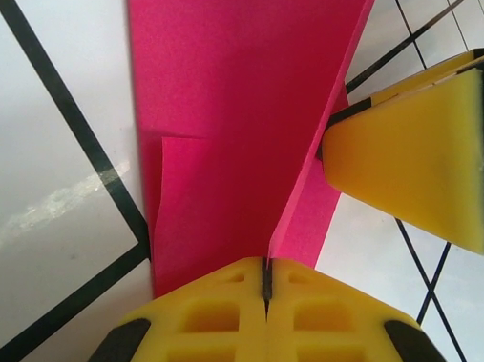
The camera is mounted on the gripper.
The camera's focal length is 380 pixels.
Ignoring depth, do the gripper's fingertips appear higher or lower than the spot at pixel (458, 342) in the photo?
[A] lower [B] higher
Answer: B
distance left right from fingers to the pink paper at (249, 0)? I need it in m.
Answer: Left by 0.006 metres
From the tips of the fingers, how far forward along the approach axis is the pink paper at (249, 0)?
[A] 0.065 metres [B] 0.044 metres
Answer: A
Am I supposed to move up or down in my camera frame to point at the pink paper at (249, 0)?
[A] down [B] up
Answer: B
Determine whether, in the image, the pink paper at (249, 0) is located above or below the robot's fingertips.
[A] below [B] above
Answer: B
